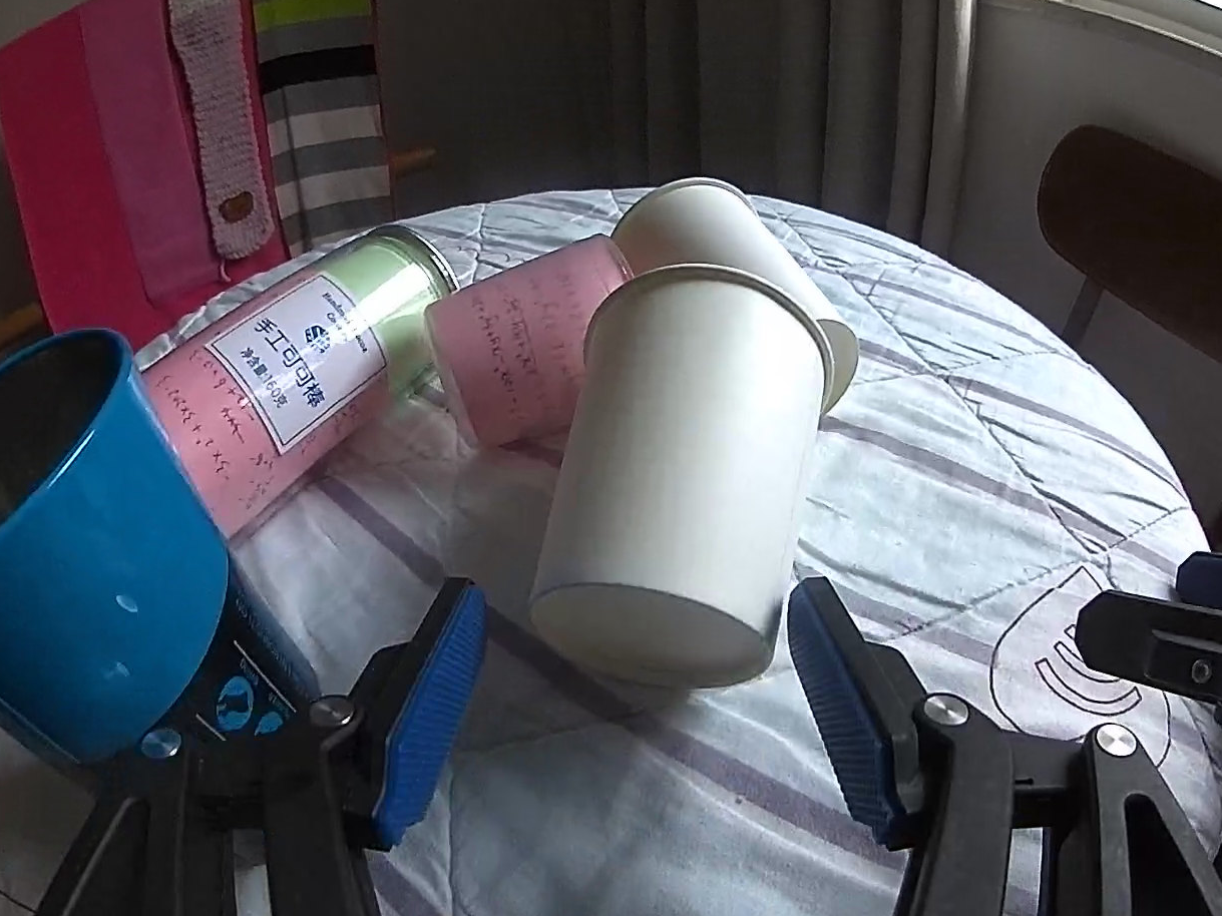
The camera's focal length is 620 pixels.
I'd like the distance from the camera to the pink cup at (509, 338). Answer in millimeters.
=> About 184 millimeters
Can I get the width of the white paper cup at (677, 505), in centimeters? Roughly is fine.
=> About 5 centimeters
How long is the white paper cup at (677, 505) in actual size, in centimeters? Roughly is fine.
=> About 10 centimeters
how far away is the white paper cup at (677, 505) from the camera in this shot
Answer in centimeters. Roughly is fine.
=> About 11 centimeters
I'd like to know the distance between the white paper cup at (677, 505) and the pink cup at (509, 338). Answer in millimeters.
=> About 93 millimeters
